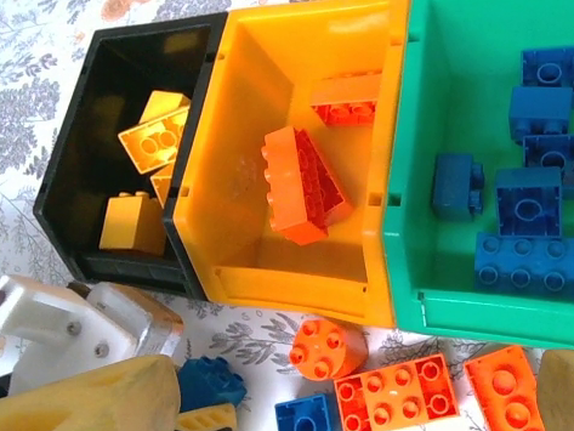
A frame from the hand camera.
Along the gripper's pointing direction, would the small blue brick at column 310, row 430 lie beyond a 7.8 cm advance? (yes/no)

Yes

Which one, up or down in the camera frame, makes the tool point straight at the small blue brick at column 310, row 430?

Down

